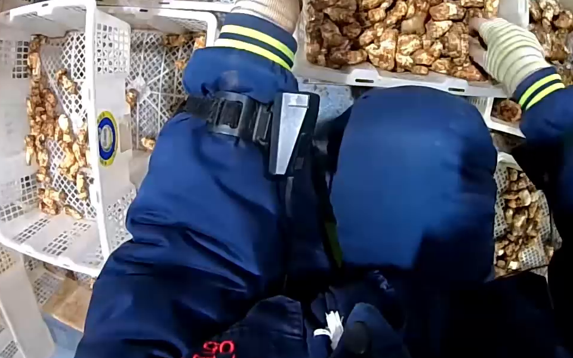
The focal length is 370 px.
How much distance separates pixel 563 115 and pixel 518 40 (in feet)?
0.412

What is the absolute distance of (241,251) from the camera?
293mm

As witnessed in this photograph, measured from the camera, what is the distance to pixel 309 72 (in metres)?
0.484

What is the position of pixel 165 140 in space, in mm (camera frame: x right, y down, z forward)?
(-102, -30, 294)

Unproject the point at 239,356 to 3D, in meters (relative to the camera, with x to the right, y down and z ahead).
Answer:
(-0.031, 0.113, 0.210)

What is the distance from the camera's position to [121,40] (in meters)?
0.595

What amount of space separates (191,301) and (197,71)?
0.182 meters

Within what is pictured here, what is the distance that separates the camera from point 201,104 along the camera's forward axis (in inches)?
11.75

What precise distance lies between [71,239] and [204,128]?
1.891ft

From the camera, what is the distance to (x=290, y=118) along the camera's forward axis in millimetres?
285

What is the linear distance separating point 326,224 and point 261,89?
219 mm

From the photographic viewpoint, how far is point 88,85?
49.1 cm

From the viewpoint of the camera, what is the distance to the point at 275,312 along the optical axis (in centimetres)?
25.9

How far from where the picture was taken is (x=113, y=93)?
23.71 inches

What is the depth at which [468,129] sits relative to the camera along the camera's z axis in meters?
0.307

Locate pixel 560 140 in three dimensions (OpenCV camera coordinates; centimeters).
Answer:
(29.4, -3.0, 31.3)
